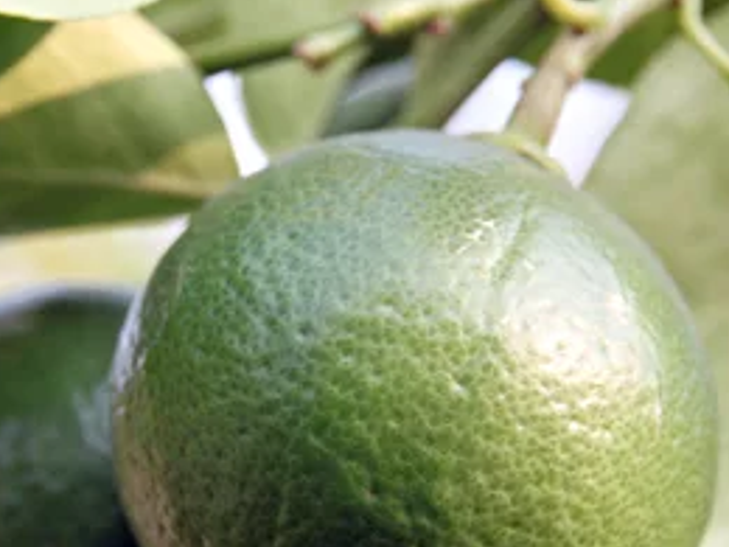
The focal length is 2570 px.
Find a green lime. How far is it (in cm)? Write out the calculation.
Position in the image: (419, 419)
Edge pixels: (133, 312), (705, 525)
Size in pixels = √((705 - 133)² + (525 - 312)²) = 610 px
Actual size ≈ 5.5 cm
Distance = focal length × actual size / size in pixels = 2570 × 5.5 / 610 = 23.2 cm
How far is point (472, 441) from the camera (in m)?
0.227
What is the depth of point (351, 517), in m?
0.225
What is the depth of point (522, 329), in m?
0.228
